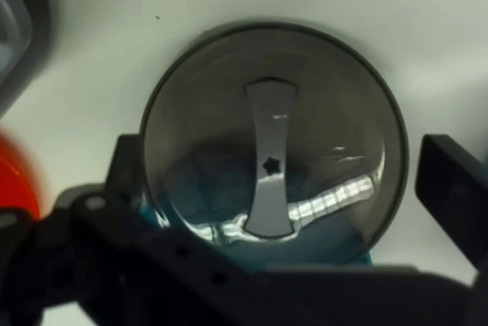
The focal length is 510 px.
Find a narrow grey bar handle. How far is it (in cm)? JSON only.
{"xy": [270, 137], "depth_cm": 22.1}
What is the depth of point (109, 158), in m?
0.256
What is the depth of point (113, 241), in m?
0.100
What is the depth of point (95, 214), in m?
0.112
